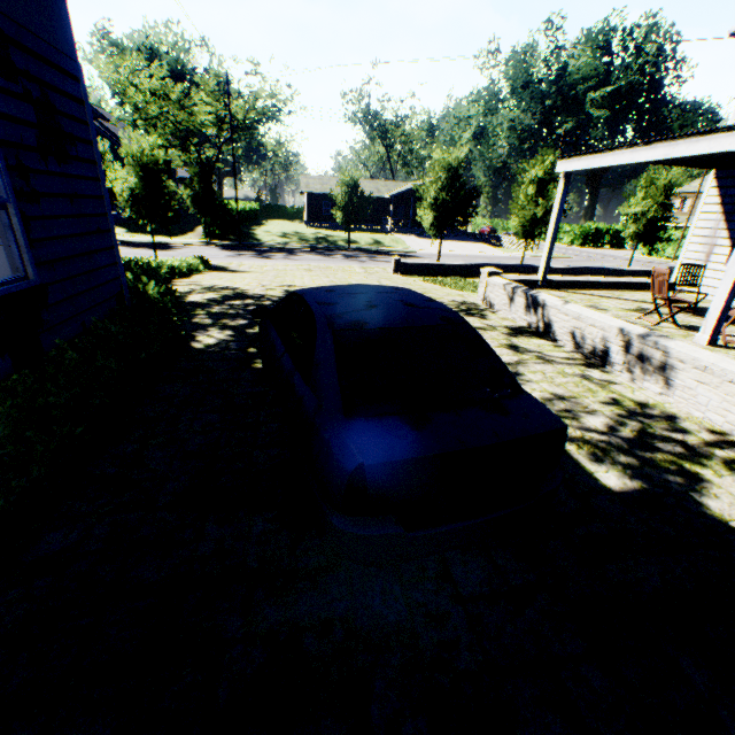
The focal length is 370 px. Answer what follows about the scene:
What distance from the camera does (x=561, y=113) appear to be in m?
76.9

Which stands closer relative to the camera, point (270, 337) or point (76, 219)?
point (270, 337)

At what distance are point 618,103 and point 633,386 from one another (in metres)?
83.3

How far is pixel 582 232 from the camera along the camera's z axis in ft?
173

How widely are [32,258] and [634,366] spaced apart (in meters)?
8.37

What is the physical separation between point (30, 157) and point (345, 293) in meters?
3.73

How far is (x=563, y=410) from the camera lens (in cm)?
510

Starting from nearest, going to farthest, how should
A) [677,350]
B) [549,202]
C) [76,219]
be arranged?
[76,219]
[677,350]
[549,202]

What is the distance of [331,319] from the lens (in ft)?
9.89

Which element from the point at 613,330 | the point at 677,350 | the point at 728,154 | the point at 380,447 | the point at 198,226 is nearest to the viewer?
the point at 380,447

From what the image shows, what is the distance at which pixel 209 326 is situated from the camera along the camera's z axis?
767cm

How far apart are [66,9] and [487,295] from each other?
984 centimetres

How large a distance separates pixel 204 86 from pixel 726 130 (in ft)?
116

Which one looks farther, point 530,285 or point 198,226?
point 198,226

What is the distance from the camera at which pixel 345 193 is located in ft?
101

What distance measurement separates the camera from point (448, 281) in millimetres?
18859

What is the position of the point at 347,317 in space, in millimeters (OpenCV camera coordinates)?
(-167, -414, 3047)

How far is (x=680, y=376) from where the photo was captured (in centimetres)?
536

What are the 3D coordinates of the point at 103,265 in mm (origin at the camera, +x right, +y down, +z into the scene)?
(-3874, -1494, 5402)

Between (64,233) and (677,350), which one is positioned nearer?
(64,233)

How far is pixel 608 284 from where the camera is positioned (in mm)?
11539

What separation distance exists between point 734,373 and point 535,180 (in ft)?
73.7

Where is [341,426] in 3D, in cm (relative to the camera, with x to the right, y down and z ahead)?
(-16, 37, 232)
